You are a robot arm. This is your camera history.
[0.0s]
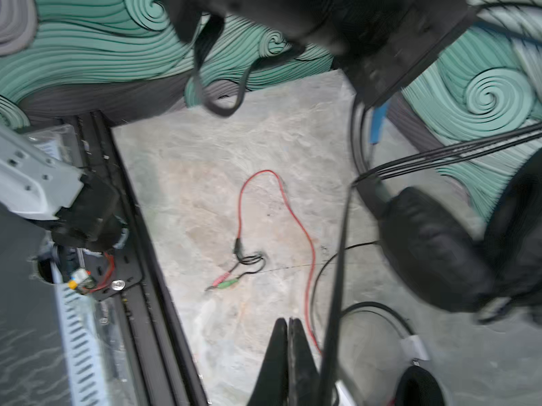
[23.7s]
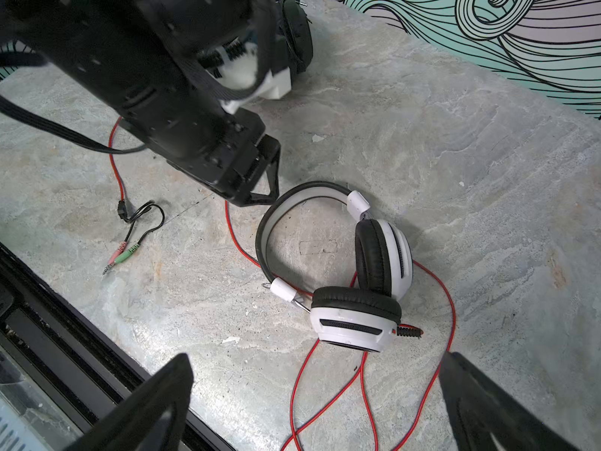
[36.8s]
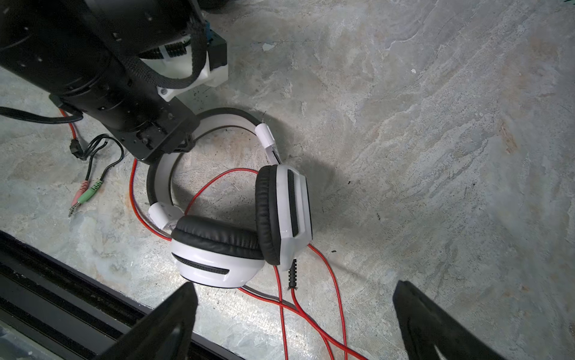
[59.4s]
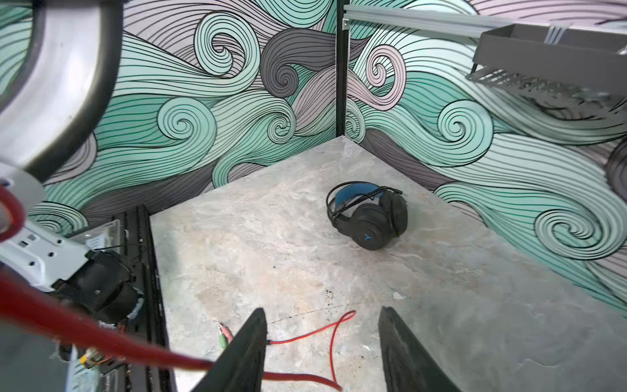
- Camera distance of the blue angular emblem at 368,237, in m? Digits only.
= 0.488
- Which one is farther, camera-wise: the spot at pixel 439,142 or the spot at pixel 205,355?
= spot at pixel 439,142
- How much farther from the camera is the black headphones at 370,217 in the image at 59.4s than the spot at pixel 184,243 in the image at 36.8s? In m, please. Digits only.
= 0.287
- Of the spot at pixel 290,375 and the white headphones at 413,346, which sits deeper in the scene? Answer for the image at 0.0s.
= white headphones at 413,346
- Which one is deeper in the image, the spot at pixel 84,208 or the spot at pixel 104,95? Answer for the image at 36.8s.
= spot at pixel 84,208
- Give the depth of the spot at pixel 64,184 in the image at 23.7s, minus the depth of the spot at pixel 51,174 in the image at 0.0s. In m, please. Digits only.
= 0.157
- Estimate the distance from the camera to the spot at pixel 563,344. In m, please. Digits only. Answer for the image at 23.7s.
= 0.316
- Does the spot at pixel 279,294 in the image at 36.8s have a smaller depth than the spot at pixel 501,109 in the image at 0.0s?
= yes
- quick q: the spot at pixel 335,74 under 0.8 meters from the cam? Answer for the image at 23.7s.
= yes
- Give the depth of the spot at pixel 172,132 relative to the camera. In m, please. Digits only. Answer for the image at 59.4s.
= 0.612
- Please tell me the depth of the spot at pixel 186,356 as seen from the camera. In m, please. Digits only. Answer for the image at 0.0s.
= 0.379
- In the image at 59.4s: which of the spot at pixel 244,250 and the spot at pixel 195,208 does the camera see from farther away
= spot at pixel 195,208
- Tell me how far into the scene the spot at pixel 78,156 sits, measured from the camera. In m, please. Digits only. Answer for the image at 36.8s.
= 0.286
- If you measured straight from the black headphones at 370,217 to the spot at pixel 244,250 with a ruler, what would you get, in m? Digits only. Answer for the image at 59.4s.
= 0.312
